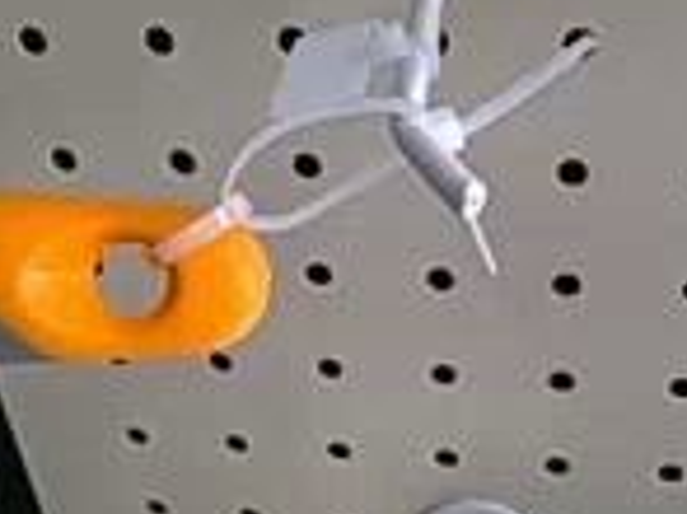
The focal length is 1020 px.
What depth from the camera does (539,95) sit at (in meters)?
0.21

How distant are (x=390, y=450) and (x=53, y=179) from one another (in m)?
0.11

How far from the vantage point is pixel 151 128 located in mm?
228

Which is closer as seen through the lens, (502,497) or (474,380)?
(474,380)

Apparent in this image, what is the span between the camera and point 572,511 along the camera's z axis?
270mm

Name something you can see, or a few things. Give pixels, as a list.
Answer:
- hook (432, 2)
- white tie (203, 226)

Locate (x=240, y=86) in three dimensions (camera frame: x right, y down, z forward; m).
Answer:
(-0.022, -0.036, 0.218)

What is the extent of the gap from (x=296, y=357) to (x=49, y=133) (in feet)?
0.26

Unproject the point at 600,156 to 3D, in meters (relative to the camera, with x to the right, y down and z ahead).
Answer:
(0.054, -0.021, 0.211)

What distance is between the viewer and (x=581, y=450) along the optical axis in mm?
257

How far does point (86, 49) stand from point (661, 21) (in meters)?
0.12

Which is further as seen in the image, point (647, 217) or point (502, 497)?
point (502, 497)

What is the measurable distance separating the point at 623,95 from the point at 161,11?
0.10m

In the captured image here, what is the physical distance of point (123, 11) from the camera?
0.21 meters

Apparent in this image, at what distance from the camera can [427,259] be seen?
233 millimetres

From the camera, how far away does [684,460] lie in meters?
0.25

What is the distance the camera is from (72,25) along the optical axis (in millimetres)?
218

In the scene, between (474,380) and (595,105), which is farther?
(474,380)
